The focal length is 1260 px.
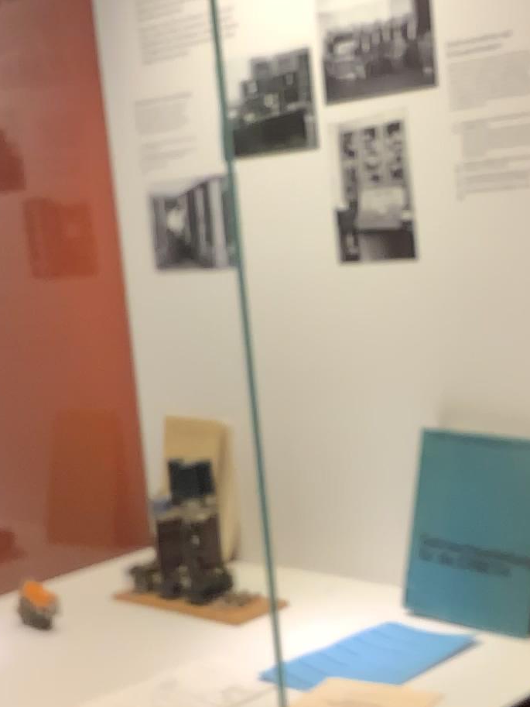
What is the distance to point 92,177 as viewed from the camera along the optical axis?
2.17 metres

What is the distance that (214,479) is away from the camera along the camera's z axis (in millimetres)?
1957

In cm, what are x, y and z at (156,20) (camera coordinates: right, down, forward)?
(-17, -51, 193)

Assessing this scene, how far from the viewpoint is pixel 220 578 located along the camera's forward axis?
70.6 inches

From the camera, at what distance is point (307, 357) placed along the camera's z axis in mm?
1809

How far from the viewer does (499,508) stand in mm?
1521

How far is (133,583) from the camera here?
184cm

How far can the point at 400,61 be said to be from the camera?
1608 mm

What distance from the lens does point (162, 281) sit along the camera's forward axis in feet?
6.69

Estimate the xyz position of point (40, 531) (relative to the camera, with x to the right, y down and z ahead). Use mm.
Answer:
(-422, 336, 2436)

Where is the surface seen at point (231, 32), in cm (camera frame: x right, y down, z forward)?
(-5, -47, 182)

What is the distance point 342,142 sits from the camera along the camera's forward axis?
1.71 metres
